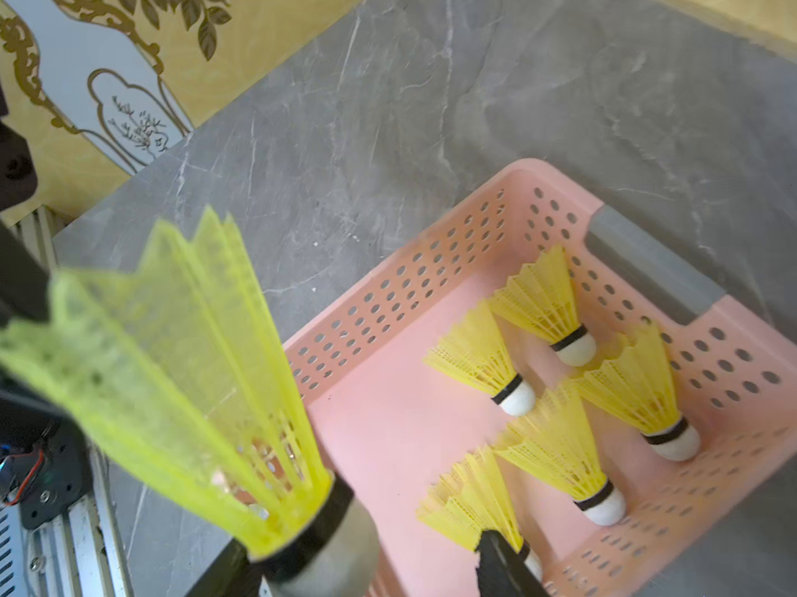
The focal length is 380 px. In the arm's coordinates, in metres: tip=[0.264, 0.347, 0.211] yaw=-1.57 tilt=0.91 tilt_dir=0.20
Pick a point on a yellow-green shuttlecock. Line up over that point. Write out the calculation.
Yellow-green shuttlecock: pixel (630, 384)
Where the gripper would land: (365, 552)
Offset right in the image ~ 0.131 m
Offset up in the image ~ 0.080 m
Image right, in the arm's axes = (cos(yaw), sin(yaw)) = (cos(-1.57), sin(-1.57)) = (0.001, -1.000)
Image up, in the arm's axes = (-sin(yaw), cos(yaw)) = (1.000, 0.001)
Move = offset right * image right + offset up * image up = 0.131 * (0.001, -1.000) + 0.080 * (1.000, 0.001) = (0.080, -0.131) m
Target = tip + move = (0.264, 0.347) + (0.080, -0.131) = (0.344, 0.216) m
Length of the move = sqrt(0.080**2 + (-0.131)**2) = 0.153 m
Lined up to begin with (within 0.02 m)? 0.153 >= 0.02, so no
